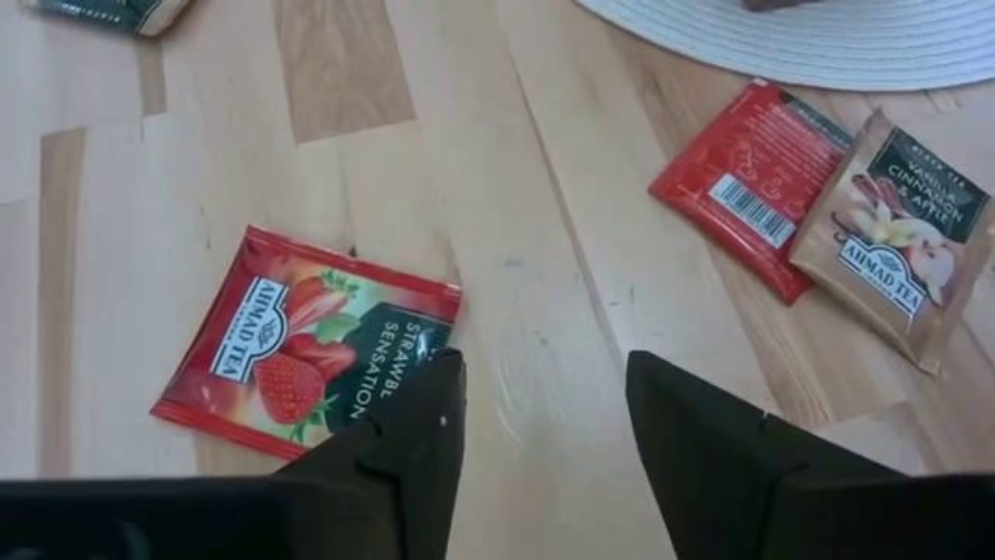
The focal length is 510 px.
When the red strawberry sachet seen at (303, 343) is spotted before the beige cinnamon sachet seen at (894, 234) during a straight side-to-side glance across the photo, toward which side, right or left, is the glance moving?
=> right
To line the red strawberry sachet seen at (303, 343) up horizontally with the beige cinnamon sachet seen at (894, 234) in the image, which way should it slide, right or left?
=> right
If a gradient fades the image to black at its bottom edge, which of the red strawberry sachet seen at (303, 343) or the beige cinnamon sachet seen at (894, 234) would be dimmed more?
=> the red strawberry sachet
